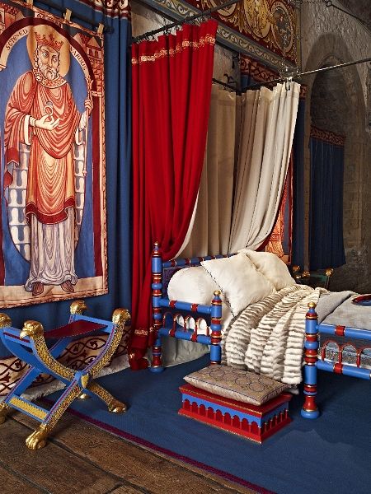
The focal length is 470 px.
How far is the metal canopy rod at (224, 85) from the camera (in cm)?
470.7
